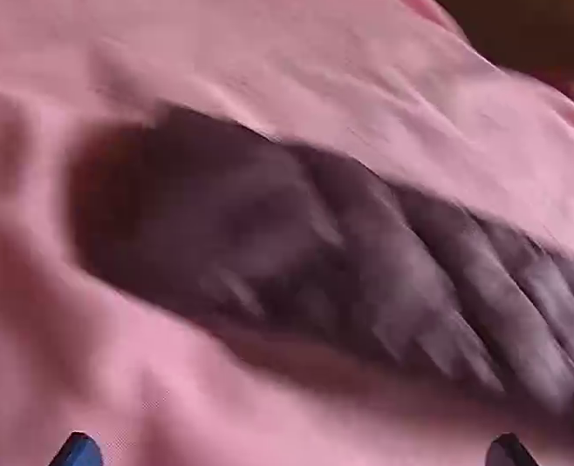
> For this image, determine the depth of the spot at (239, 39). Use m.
Roughly 0.335 m.
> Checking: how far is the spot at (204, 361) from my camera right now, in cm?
Roughly 17.2 cm.
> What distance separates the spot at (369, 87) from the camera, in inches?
Roughly 14.0 in.
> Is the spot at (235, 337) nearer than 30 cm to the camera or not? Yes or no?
Yes.
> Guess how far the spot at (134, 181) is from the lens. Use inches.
Roughly 8.1 in.
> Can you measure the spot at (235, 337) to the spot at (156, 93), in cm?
Roughly 14.6 cm.
